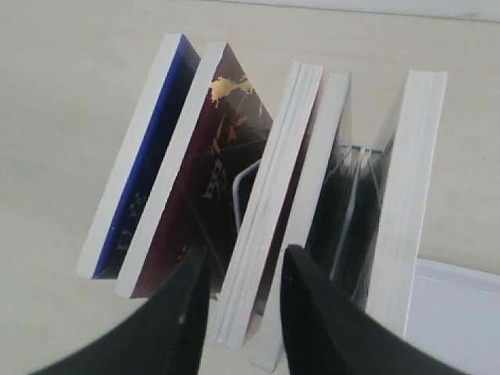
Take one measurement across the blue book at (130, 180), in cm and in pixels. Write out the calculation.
True size ~ 14.1 cm
Endpoints: (93, 278), (185, 37)
Apparent size = sqrt((185 - 93)**2 + (278 - 37)**2) = 258 px
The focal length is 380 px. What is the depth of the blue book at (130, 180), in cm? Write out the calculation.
Distance = focal length * true size / apparent size = 380 * 14.1 / 258 = 20.8 cm
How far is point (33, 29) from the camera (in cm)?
53.6
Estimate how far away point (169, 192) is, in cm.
19.6
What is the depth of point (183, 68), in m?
0.229
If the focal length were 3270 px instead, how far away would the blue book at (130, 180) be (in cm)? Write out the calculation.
Distance = focal length * true size / apparent size = 3270 * 14.1 / 258 = 178.7 cm
